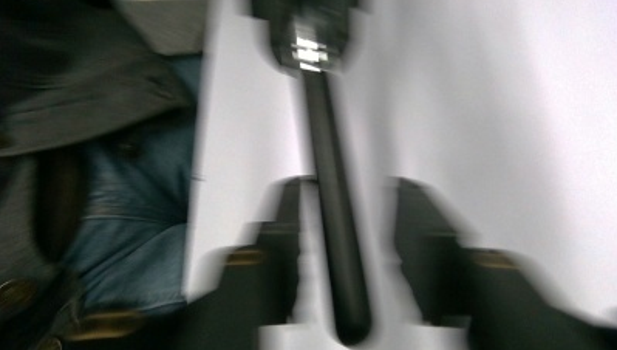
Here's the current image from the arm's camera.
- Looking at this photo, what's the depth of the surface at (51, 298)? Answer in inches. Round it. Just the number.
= 8
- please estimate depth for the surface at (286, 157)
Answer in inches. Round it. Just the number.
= 7
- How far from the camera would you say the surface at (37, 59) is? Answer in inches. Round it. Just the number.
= 9
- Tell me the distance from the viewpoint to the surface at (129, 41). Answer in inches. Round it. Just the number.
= 11
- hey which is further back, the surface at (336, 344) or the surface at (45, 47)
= surface at (45, 47)
